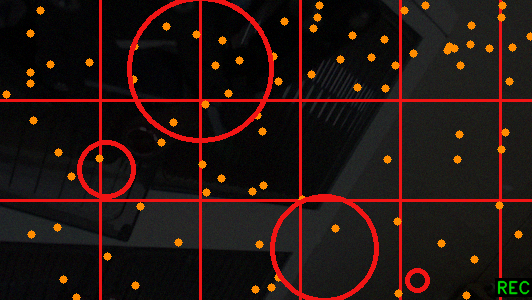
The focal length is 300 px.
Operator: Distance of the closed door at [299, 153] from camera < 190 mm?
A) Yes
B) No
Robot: B) No
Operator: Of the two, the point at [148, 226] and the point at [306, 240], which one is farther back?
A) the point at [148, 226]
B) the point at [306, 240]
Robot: B) the point at [306, 240]
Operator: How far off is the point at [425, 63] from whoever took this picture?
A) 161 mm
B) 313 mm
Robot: B) 313 mm
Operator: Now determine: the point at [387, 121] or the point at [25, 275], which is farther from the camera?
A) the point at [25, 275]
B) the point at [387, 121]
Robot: B) the point at [387, 121]
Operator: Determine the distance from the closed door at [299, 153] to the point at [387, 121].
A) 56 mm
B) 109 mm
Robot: B) 109 mm
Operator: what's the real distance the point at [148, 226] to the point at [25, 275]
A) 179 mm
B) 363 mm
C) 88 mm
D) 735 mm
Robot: C) 88 mm
